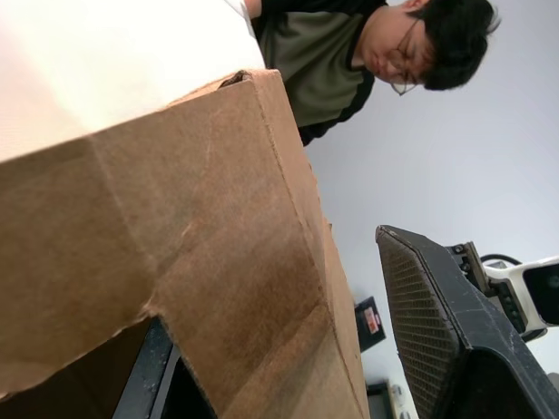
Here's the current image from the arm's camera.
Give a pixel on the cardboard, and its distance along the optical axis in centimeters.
x=171, y=228, 6 centimetres
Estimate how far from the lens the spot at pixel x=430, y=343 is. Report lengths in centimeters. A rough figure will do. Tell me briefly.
The camera is 7 centimetres from the spot at pixel x=430, y=343.
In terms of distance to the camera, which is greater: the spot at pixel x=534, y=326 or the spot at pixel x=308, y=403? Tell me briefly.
The farther one is the spot at pixel x=534, y=326.
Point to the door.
There isn't a door in this view.
